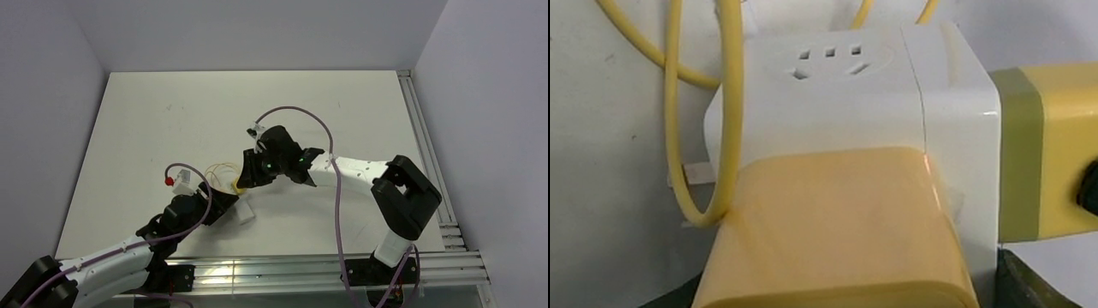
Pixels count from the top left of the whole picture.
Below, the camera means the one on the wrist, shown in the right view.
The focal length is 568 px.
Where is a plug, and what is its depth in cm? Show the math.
Location: (1091, 152)
Edges: (1056, 65), (1065, 234)
Apparent size = √((1065 - 1056)² + (234 - 65)²) = 169 px
Actual size ≈ 4.2 cm
Distance from the camera = focal length × actual size / apparent size = 568 × 4.2 / 169 = 14.1 cm
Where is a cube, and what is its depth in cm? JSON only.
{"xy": [858, 78], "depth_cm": 12.2}
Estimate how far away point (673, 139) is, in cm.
14.8
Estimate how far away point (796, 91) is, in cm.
11.8
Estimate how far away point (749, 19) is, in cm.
16.7
